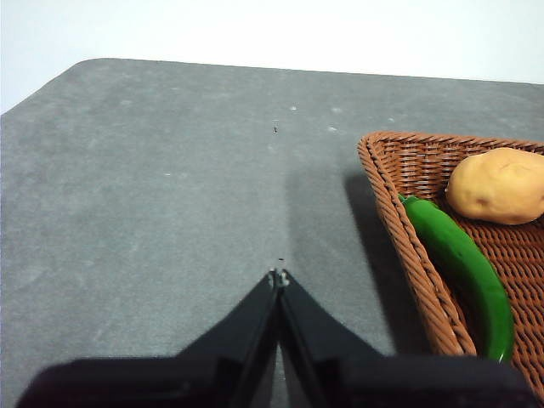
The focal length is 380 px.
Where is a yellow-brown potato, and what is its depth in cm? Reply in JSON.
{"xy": [495, 186], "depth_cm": 30.6}
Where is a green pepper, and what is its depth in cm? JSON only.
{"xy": [467, 271], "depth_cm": 25.2}
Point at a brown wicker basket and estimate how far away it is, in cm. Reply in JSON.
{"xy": [405, 163], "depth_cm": 36.9}
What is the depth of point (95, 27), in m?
0.680
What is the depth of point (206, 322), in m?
0.247
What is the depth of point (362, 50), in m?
0.731
